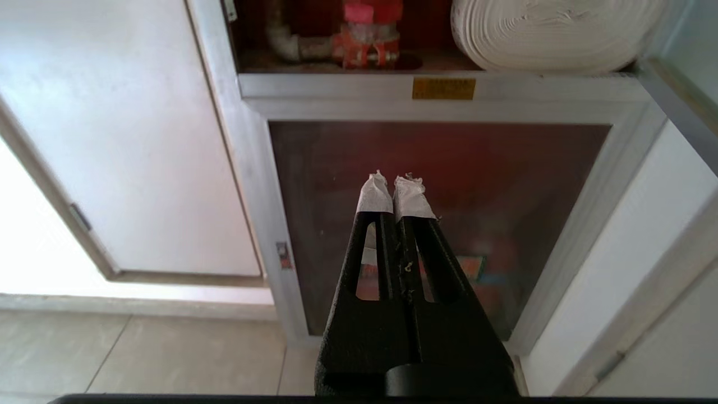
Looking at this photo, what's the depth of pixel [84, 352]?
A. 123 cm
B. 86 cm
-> A.
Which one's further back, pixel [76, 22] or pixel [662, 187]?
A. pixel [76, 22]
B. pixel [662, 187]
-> A.
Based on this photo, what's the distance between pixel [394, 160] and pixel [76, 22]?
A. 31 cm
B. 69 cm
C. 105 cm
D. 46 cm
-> B.
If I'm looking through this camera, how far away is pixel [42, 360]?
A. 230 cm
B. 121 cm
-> B.
